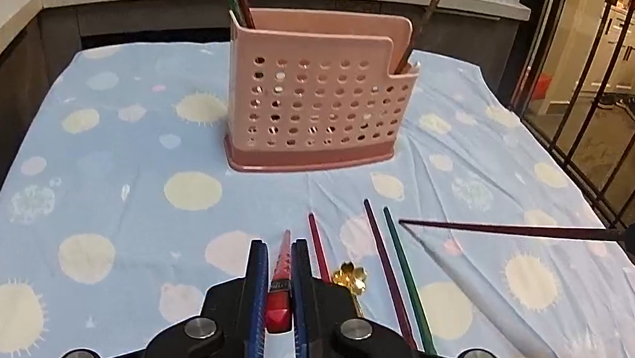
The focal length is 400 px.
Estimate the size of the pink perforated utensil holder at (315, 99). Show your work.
Real size ≈ 16.2 cm
Edges: (319, 169), (325, 11)
Size in pixels = √((325 − 319)² + (169 − 11)²) = 158 px
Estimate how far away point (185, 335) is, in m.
0.07
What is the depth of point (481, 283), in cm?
30.5
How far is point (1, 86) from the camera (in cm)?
56.4
